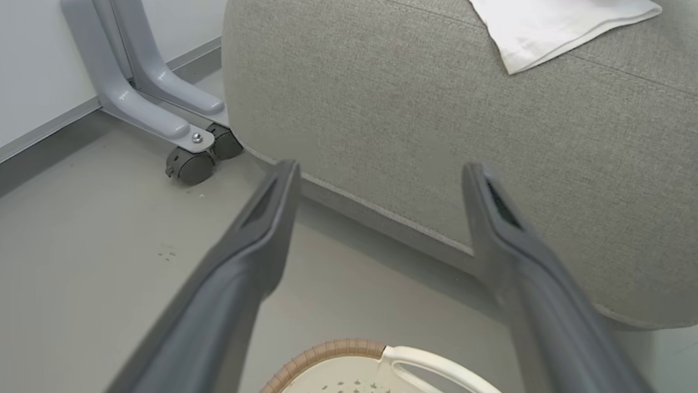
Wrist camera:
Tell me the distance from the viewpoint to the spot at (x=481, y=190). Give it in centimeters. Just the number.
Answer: 9.6
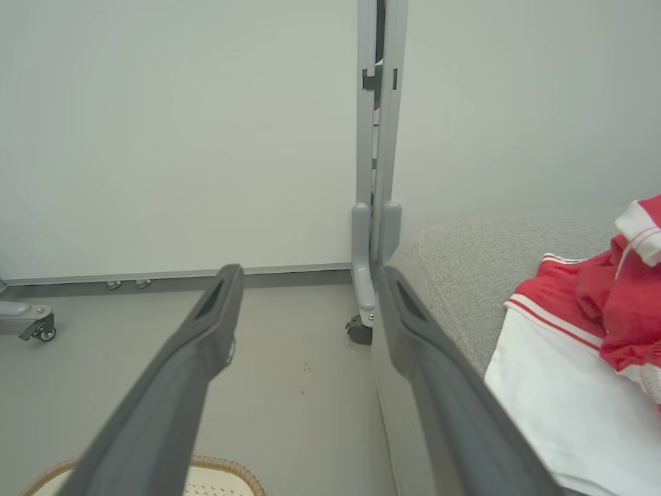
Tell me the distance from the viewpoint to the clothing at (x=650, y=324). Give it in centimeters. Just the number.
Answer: 21.3
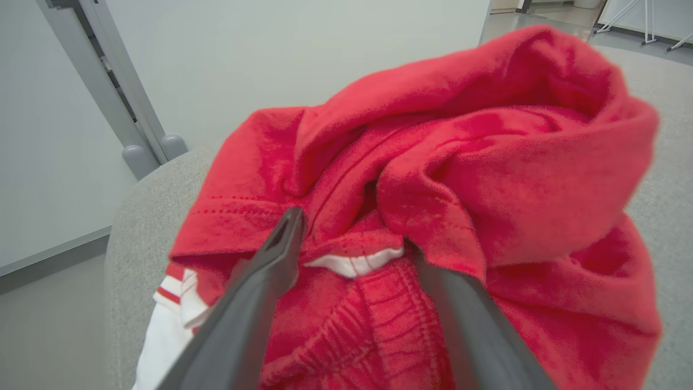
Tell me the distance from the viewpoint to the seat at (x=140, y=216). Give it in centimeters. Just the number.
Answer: 22.7
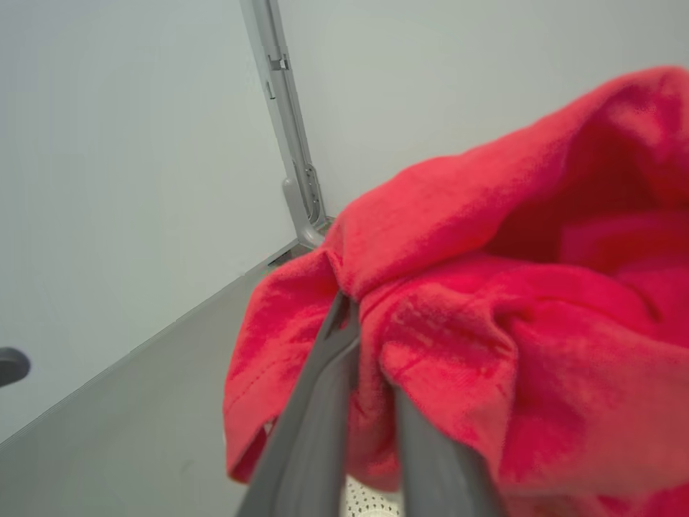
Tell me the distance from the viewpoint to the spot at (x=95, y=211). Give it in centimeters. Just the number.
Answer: 61.0
